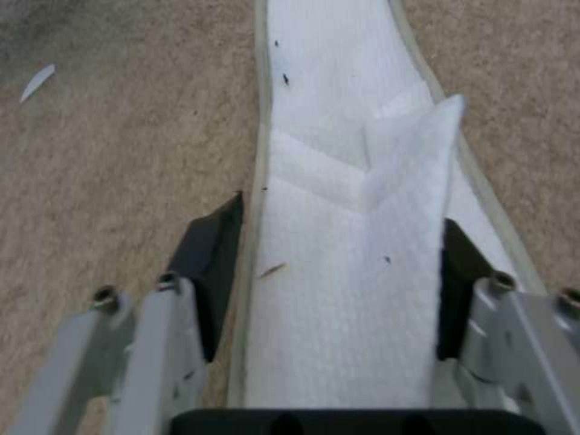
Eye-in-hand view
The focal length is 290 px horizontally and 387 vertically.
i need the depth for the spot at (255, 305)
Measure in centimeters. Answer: 14.2 cm
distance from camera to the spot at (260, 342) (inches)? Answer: 5.3 in
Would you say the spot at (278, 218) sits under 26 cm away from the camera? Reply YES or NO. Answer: YES
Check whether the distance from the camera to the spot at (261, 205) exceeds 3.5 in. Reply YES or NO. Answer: YES
